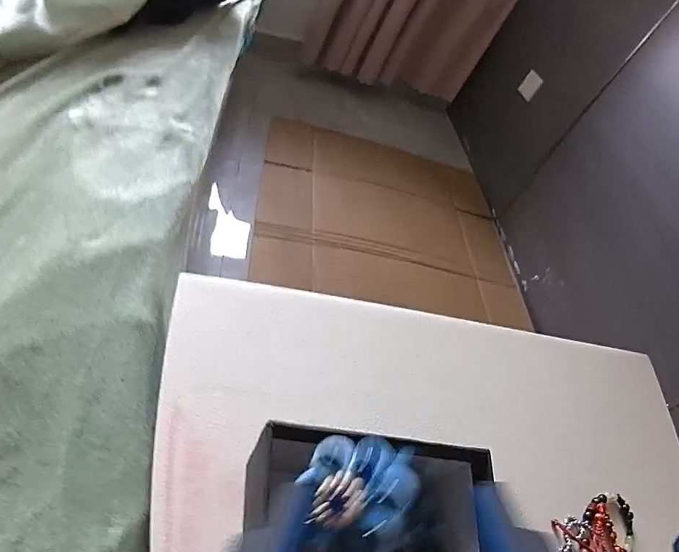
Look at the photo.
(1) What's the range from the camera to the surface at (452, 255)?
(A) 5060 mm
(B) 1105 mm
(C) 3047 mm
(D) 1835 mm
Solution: (B)
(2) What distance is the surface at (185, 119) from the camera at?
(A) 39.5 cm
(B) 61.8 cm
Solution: (A)
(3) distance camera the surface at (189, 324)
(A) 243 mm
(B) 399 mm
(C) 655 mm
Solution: (A)
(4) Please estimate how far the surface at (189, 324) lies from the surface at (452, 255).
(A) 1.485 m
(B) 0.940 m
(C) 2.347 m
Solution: (B)
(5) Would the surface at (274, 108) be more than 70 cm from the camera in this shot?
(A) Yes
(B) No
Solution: (A)
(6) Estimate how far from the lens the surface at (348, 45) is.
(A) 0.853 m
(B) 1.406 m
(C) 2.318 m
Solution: (B)
